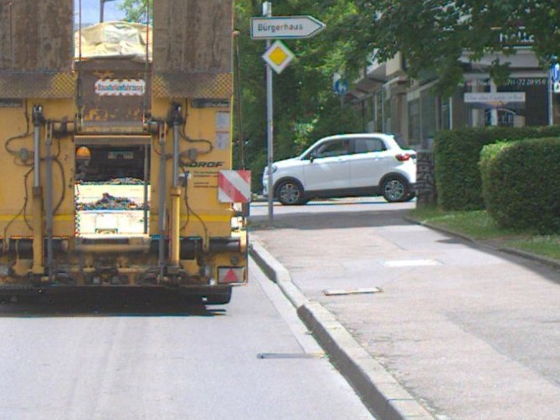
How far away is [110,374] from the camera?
62.3 ft

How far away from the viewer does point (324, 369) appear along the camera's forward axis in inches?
774

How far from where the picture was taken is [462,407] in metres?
15.8

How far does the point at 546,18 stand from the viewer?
187 ft

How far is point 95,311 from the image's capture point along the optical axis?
26.3 m

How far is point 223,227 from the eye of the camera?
2493 centimetres

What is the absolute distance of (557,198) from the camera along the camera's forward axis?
3859 cm

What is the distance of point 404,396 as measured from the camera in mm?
16427

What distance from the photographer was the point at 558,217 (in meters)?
38.7
